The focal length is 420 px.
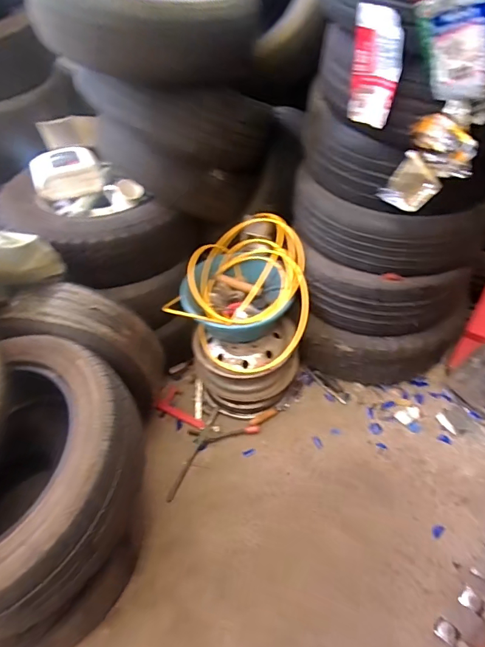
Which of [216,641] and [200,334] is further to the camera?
[200,334]

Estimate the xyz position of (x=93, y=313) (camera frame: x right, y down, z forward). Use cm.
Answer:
(-44.9, -3.0, 127.0)

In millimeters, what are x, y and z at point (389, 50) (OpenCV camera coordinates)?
(316, -584, 902)

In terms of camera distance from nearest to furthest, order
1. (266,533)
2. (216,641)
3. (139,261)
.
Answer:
1. (216,641)
2. (266,533)
3. (139,261)

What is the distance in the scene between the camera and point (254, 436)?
5.298ft

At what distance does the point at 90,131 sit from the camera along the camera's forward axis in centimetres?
173.1

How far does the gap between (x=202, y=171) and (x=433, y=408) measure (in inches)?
48.29

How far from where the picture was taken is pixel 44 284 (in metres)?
1.305

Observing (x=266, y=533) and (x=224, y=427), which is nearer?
(x=266, y=533)

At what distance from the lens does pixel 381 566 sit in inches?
50.68

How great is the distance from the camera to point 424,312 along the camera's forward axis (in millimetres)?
1468

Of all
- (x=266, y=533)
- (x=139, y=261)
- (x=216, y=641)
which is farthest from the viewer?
(x=139, y=261)

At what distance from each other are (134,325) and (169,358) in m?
0.463

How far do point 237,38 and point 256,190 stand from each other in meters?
0.576

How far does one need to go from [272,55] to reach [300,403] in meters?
1.245

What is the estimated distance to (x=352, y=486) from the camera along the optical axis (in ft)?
4.764

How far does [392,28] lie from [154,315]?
3.642ft

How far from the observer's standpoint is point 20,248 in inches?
45.58

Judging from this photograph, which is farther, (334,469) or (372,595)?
(334,469)

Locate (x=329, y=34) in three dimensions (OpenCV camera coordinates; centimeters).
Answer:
(23.0, -76.0, 110.9)

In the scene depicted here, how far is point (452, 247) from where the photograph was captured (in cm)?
132.2

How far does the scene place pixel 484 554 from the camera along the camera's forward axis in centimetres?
125.2

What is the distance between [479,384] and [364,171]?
0.931 meters
